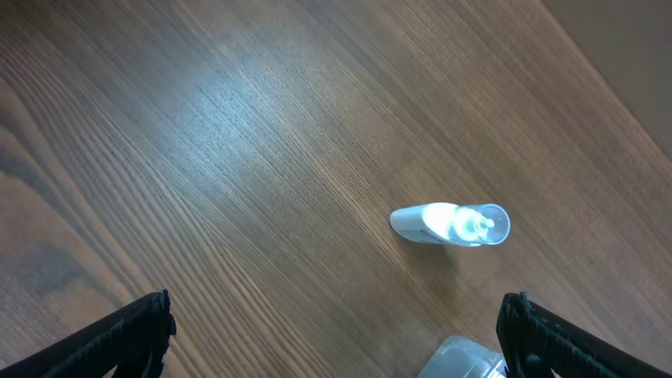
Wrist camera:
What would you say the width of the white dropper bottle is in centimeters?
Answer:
around 3.3 centimeters
